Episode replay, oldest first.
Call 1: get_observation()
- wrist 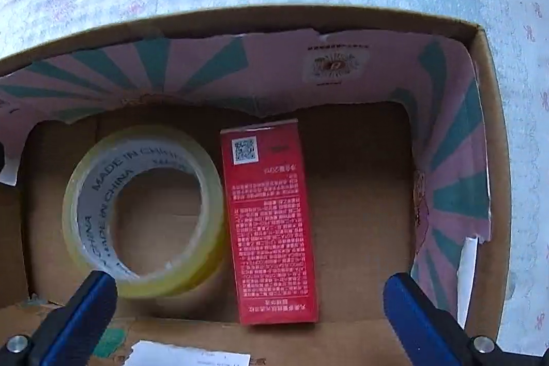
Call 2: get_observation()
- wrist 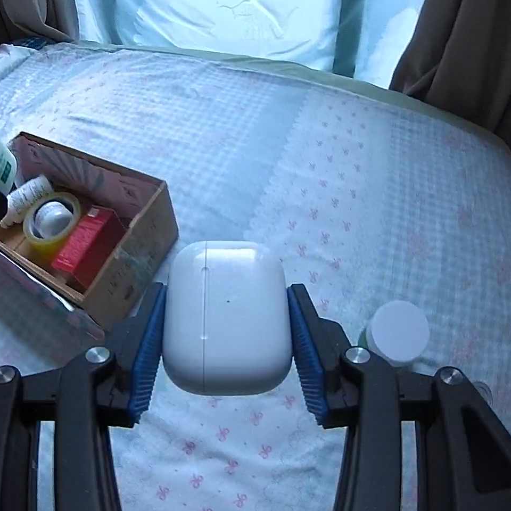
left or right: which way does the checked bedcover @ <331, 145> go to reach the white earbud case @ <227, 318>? left
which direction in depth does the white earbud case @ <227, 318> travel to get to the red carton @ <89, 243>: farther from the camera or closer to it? farther
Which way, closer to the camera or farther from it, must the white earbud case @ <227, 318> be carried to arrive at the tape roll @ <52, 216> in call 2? farther
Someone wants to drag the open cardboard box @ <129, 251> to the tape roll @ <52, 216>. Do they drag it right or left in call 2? left
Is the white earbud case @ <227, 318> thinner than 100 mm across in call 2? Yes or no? yes
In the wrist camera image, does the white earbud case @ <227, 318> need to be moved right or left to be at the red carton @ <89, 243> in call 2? left
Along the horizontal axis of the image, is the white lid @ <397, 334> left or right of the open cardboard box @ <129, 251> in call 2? right
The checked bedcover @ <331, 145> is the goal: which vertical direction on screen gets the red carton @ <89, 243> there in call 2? up
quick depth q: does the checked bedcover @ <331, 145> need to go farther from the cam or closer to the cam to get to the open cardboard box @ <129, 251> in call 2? closer
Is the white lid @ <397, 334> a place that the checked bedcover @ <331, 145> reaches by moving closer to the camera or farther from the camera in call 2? closer
